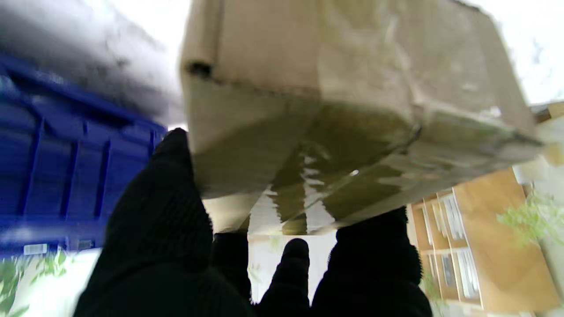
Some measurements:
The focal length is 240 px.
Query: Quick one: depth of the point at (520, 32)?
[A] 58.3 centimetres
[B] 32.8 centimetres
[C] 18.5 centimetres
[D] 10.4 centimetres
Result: C
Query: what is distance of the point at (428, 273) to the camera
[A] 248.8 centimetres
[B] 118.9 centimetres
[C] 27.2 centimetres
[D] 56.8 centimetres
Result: D
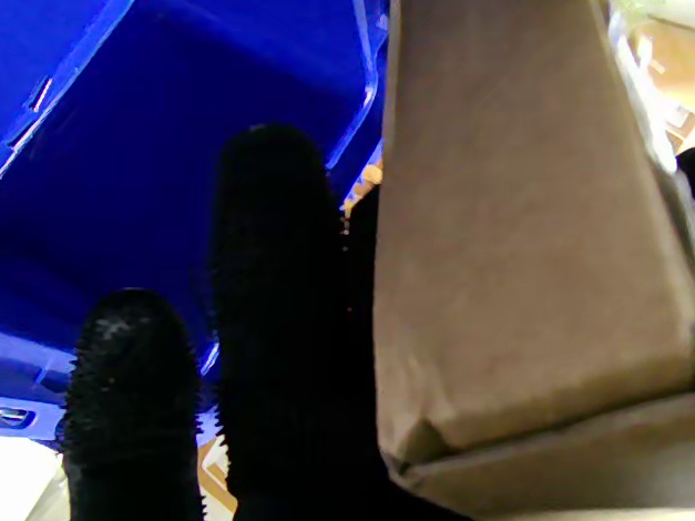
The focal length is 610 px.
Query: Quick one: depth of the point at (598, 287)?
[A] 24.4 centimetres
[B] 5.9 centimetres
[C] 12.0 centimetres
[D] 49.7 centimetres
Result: B
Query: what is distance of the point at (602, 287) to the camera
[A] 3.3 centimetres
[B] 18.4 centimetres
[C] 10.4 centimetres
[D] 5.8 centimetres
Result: D
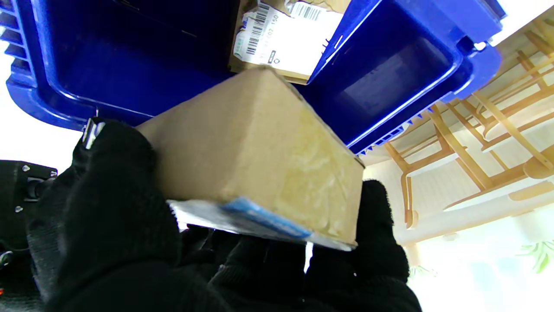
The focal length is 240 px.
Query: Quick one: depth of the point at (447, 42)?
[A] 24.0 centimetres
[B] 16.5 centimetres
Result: B
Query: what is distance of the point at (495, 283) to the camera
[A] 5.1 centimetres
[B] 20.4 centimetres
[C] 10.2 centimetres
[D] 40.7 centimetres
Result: D
